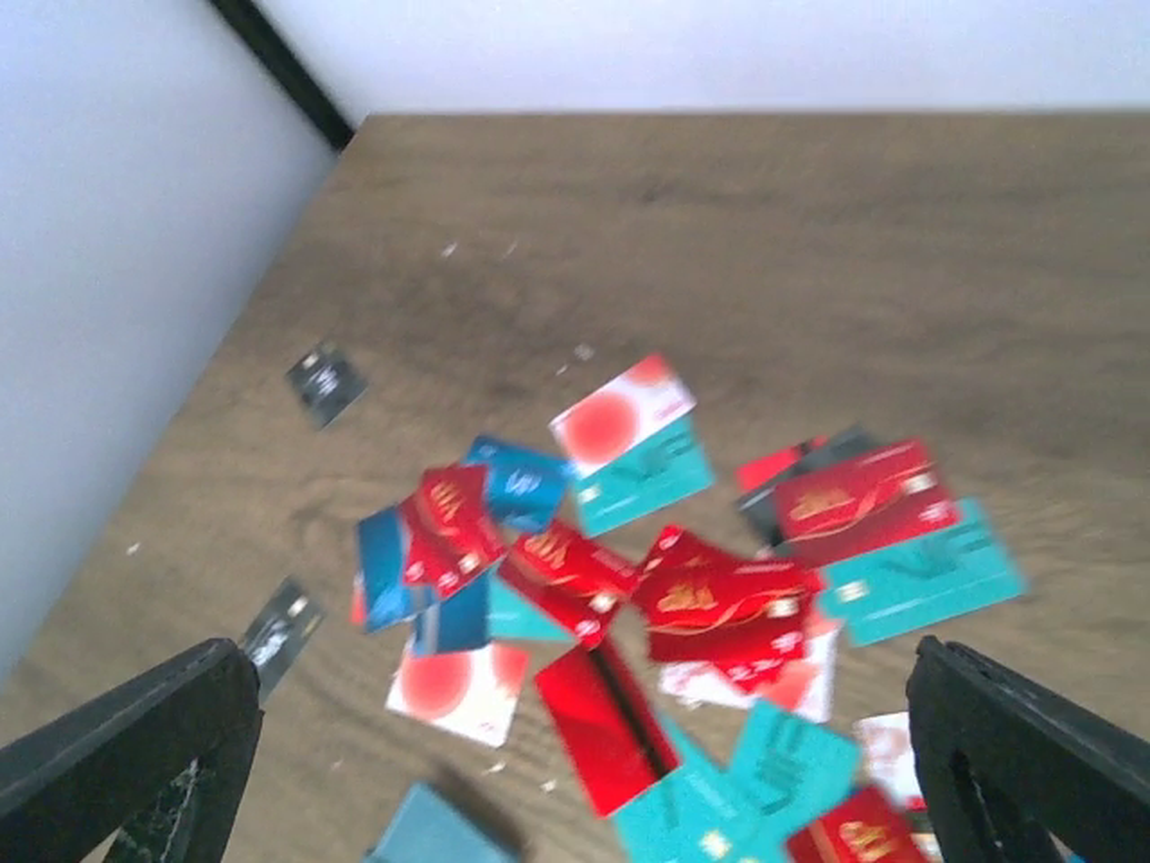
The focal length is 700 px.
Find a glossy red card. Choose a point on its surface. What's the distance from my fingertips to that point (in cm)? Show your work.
Where the fingertips would meet: at (583, 684), depth: about 9.5 cm
Glossy red card: at (617, 745), depth: about 37.7 cm
Forward = object depth - fingertip depth = 37.7 - 9.5 = 28.2 cm
Right of the fingertips: about 2.3 cm
Down from the fingertips: about 13.5 cm
Distance = sqrt(forward^2 + right^2 + down^2) = sqrt(28.2^2 + 2.3^2 + 13.5^2) = 31.3 cm
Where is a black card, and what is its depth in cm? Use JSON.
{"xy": [277, 637], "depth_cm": 49.2}
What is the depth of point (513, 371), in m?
0.521
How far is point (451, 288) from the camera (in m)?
0.587
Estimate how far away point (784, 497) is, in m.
0.401
